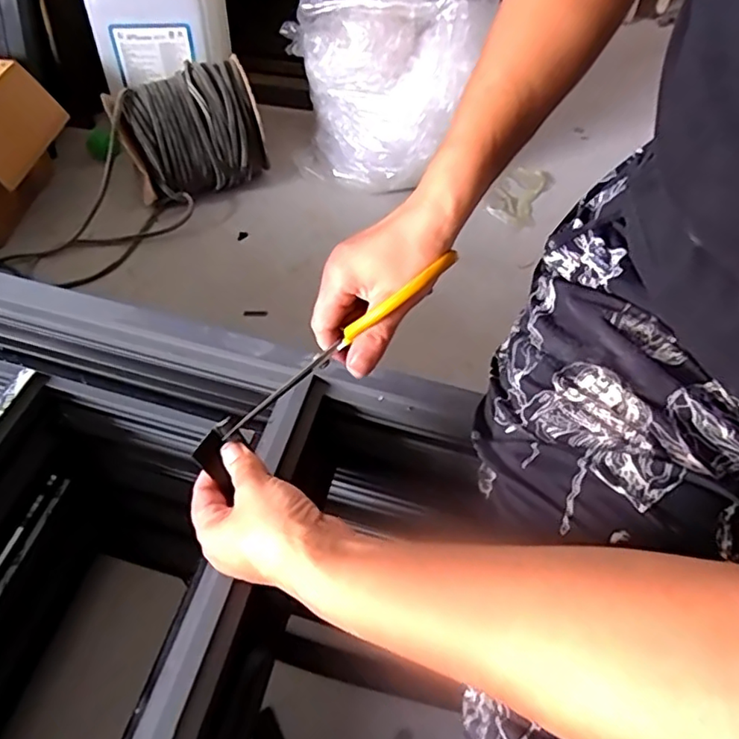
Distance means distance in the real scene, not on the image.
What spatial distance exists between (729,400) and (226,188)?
116.7 cm

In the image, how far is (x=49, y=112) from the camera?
1113 millimetres

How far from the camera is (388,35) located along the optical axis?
1.04 meters

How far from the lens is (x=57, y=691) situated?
2.256 feet

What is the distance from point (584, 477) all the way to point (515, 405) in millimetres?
75

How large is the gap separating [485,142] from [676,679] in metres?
0.31

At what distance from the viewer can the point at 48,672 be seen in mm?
692

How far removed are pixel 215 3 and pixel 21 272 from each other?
72.9 centimetres

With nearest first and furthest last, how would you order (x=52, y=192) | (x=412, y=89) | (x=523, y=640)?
(x=523, y=640) → (x=412, y=89) → (x=52, y=192)

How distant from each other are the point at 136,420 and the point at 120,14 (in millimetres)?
1017

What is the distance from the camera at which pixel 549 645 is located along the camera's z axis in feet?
0.74

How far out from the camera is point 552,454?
1.066 feet

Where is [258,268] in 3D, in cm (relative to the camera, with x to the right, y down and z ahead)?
(-23.0, -20.9, 117.5)

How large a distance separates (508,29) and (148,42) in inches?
44.29

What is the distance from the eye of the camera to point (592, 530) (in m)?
0.30

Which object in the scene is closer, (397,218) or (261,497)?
(261,497)

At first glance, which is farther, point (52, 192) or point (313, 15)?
point (52, 192)

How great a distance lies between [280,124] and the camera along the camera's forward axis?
1329mm

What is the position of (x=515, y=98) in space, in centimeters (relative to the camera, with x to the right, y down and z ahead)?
(9.7, -18.1, 38.3)

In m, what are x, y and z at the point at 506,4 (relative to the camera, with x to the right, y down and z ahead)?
(0.093, -0.249, 0.387)

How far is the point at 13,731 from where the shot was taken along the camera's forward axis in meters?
0.65

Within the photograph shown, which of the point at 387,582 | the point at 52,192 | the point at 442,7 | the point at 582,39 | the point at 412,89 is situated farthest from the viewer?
the point at 52,192
